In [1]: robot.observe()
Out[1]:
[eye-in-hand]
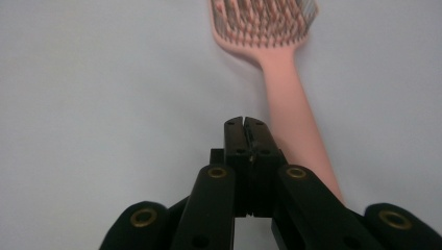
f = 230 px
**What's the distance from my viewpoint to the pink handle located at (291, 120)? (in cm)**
10.9 centimetres

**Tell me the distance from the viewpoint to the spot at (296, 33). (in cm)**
15.6 centimetres

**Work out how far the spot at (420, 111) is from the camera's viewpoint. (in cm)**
15.1 centimetres

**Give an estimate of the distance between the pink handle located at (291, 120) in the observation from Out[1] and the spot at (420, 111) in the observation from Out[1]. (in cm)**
11.0 centimetres

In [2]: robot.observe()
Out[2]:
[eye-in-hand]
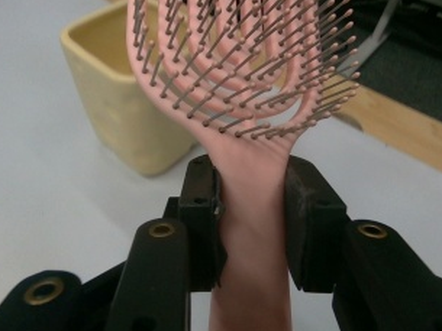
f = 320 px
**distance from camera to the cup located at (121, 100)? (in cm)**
20.0 centimetres

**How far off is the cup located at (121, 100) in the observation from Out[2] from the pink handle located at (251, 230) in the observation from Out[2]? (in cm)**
14.6 centimetres

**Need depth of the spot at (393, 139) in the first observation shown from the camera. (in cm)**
14.3 centimetres

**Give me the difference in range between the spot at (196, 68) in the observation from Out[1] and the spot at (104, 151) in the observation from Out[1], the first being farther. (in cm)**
2.4 centimetres

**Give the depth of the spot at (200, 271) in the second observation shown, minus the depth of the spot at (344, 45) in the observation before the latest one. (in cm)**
-9.6 centimetres

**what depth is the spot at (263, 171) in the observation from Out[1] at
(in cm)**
7.9 centimetres

